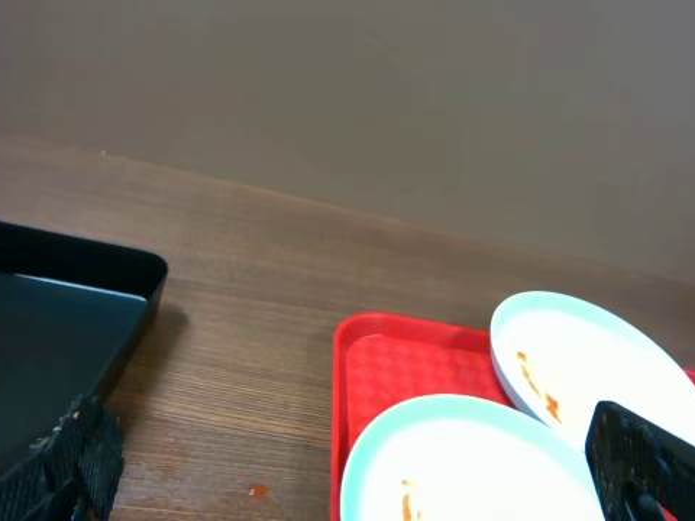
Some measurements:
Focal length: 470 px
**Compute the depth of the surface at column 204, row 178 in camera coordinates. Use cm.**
Maybe 58 cm.

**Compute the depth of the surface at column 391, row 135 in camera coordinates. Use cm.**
Maybe 57 cm.

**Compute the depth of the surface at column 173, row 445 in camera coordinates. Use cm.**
Maybe 27 cm.

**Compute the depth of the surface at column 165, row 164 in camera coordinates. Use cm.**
Maybe 59 cm.

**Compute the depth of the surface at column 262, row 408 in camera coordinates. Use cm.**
Maybe 31 cm.

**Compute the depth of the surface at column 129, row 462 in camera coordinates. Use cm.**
Maybe 26 cm.

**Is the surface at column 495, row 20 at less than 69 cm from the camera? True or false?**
true

